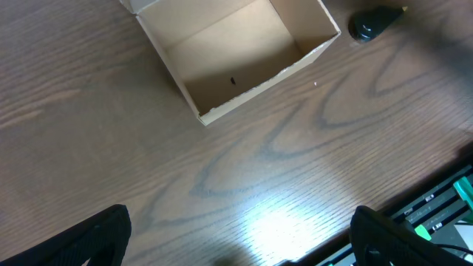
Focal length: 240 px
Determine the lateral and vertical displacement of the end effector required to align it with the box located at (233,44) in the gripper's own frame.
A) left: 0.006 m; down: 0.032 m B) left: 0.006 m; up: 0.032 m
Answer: B) left: 0.006 m; up: 0.032 m
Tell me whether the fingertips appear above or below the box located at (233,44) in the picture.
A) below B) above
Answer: A) below
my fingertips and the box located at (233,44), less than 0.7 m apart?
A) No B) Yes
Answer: B) Yes
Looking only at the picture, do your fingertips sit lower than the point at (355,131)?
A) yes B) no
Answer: A) yes
